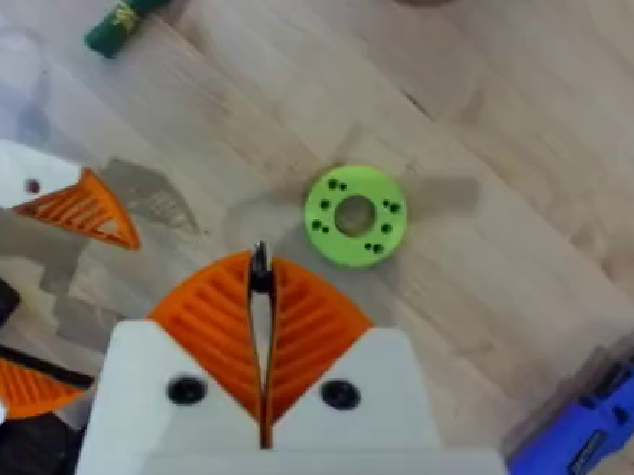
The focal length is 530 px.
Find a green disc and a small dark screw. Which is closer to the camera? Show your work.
Green disc: at (355, 215), depth ~ 47.6 cm
Small dark screw: at (340, 394), depth ~ 12.7 cm
Depths: 12.7 < 47.6
Closer: small dark screw
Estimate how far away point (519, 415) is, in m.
0.493
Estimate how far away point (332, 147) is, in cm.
47.2
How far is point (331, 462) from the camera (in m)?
0.108
